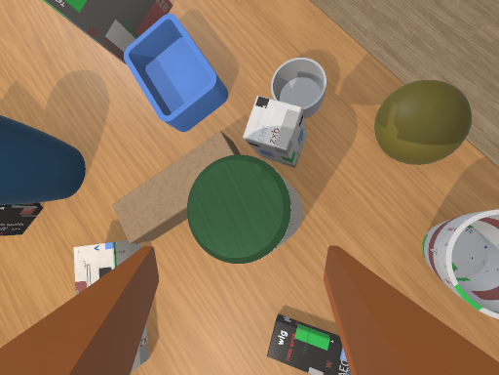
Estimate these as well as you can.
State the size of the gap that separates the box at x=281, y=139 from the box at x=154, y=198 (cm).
1.8 cm
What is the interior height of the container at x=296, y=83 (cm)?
3.0 cm
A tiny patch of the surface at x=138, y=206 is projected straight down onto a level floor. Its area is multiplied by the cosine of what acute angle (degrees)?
0 deg
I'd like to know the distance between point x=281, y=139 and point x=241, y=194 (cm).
6.5 cm
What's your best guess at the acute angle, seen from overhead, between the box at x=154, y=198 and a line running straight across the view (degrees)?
30 deg
